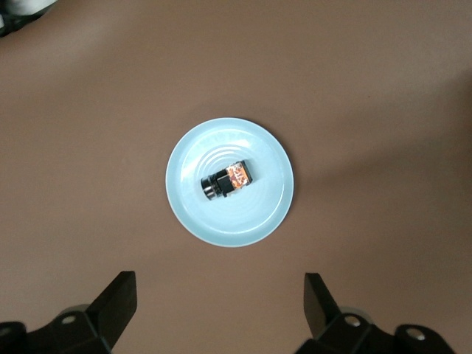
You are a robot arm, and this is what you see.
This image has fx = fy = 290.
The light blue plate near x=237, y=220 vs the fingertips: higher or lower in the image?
Higher.
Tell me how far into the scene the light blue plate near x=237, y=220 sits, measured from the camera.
42.2 cm.
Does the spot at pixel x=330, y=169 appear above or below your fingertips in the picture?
Above.
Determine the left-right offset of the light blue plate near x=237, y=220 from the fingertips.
0.8 cm to the right.
